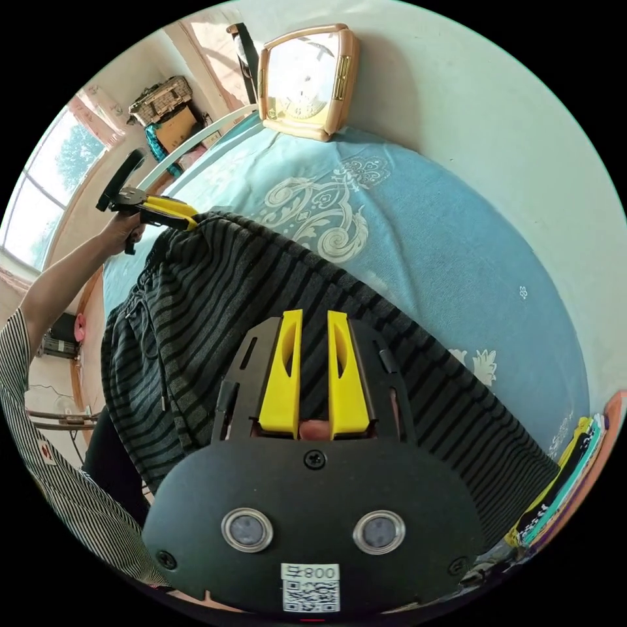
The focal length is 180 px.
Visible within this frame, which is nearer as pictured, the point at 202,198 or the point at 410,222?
the point at 410,222

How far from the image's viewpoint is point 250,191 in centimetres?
34.9

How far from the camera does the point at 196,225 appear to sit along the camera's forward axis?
0.29m

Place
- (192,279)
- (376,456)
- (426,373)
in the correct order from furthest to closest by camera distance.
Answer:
(192,279)
(426,373)
(376,456)

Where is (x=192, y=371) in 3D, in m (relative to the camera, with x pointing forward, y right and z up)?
(0.241, -0.189, -0.082)

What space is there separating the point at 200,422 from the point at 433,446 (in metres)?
0.33

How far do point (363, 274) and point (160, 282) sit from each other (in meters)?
0.38

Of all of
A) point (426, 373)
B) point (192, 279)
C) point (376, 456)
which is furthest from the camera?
point (192, 279)

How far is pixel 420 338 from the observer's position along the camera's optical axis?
20.4 centimetres

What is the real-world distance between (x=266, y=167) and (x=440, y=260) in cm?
45.0

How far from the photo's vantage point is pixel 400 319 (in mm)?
213

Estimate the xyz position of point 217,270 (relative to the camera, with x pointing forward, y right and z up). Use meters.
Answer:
(0.288, -0.169, 0.086)

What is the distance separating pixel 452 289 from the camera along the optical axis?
0.23 metres

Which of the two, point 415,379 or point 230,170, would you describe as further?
point 230,170

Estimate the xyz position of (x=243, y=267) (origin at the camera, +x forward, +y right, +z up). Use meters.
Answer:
(0.257, -0.105, 0.077)

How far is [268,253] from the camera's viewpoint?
0.26 meters

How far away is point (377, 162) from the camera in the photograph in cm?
30.0

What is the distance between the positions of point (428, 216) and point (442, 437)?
352 millimetres

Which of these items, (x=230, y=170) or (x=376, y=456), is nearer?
(x=376, y=456)

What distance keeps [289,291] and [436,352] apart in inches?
8.29

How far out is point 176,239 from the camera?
30.1 centimetres

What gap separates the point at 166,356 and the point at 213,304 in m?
0.12

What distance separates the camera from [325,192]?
305 millimetres
